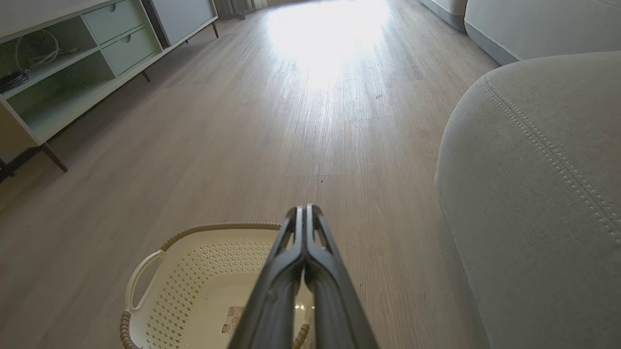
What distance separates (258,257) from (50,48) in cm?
142.3

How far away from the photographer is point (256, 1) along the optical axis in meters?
2.833

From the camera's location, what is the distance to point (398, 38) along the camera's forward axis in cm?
157.2

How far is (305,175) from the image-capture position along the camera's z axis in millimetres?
808

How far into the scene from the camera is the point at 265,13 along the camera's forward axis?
2.824 metres

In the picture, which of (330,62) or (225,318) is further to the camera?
(330,62)

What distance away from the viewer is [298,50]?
171.2 cm

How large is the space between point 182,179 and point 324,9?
229.1cm

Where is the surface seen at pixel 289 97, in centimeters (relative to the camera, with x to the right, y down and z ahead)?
(-9.7, -35.0, 122.1)

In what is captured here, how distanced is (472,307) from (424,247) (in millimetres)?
134

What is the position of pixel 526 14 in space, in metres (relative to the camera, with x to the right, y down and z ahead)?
(0.703, -0.522, 0.871)

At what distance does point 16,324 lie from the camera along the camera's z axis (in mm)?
584

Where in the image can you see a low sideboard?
(60, 71)

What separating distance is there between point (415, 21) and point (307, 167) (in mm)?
1516

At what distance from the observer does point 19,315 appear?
0.598 meters

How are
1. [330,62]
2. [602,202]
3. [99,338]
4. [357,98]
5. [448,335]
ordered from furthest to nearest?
[330,62]
[357,98]
[99,338]
[448,335]
[602,202]

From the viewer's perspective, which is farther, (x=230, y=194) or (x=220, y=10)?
(x=220, y=10)

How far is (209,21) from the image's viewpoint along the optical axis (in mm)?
2135
